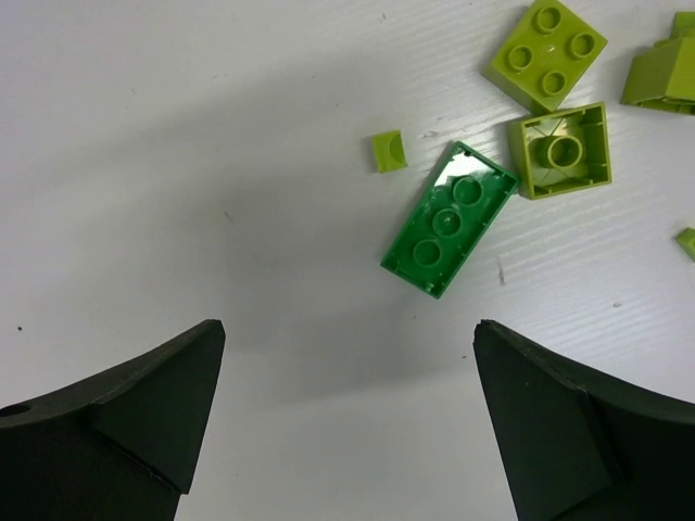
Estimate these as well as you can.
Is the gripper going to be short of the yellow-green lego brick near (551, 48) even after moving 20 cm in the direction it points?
No
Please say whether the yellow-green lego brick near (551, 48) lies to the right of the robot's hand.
Yes
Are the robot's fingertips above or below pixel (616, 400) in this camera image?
Above
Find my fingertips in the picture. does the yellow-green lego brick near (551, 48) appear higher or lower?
Higher
